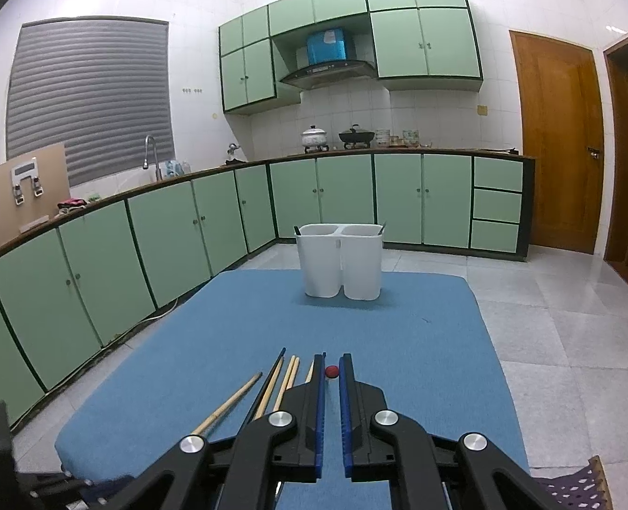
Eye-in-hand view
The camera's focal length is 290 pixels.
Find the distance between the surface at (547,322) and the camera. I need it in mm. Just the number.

1064

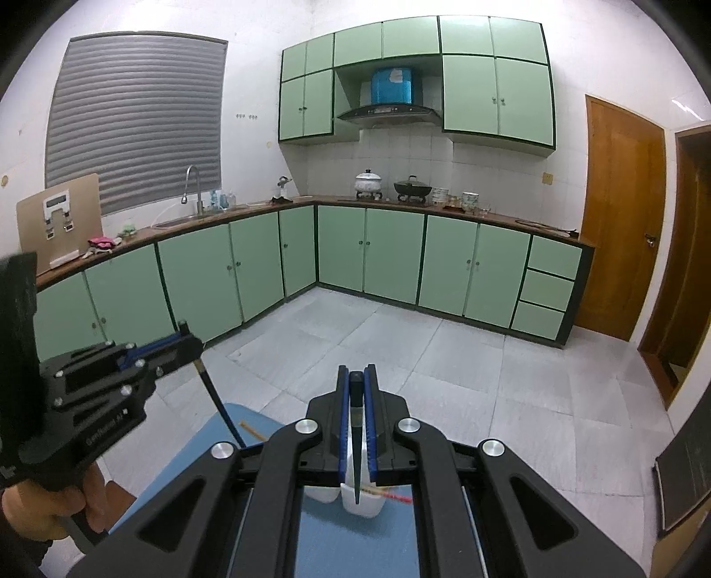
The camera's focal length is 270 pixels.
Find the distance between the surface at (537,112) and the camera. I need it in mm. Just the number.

1148

